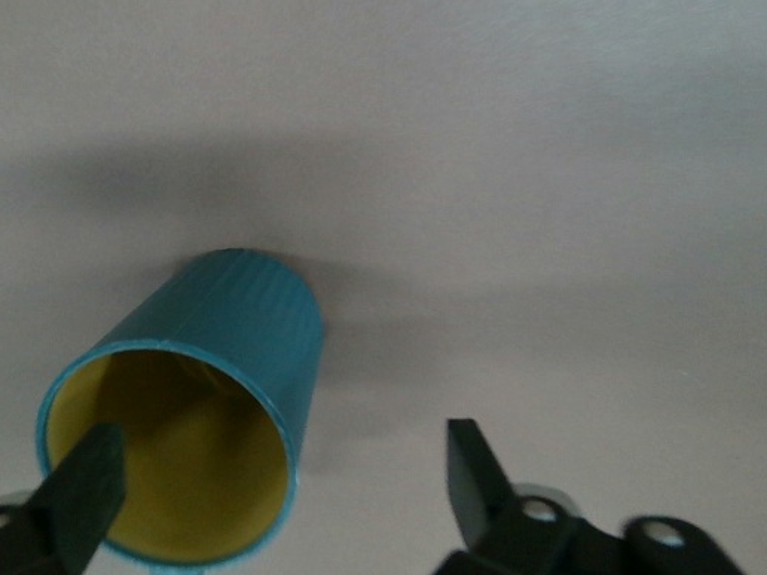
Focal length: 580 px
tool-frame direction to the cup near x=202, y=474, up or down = down
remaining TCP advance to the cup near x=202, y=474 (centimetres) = 4
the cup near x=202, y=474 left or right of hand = left
